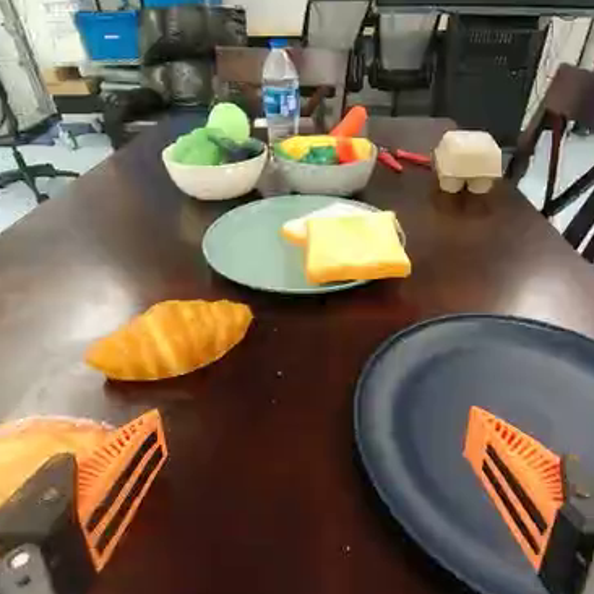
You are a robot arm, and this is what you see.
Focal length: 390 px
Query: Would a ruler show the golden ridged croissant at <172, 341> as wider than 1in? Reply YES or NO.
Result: YES.
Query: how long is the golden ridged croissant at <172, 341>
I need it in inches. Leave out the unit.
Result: 5.7
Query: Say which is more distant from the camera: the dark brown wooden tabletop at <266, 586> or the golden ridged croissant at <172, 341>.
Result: golden ridged croissant
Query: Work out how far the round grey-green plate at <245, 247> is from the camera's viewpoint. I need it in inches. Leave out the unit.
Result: 19.6
